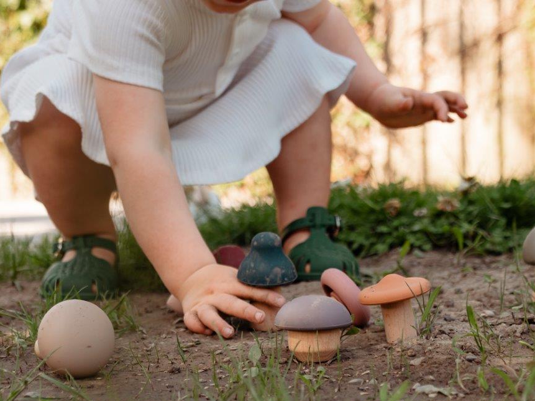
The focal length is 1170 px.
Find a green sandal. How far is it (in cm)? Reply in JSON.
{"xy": [319, 246], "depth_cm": 91.0}
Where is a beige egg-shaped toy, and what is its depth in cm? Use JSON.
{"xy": [75, 338], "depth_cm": 67.1}
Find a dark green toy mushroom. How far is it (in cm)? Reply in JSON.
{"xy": [266, 271], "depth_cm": 75.4}
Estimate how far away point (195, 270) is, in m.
0.79
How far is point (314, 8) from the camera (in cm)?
98.7
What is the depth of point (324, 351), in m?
0.68
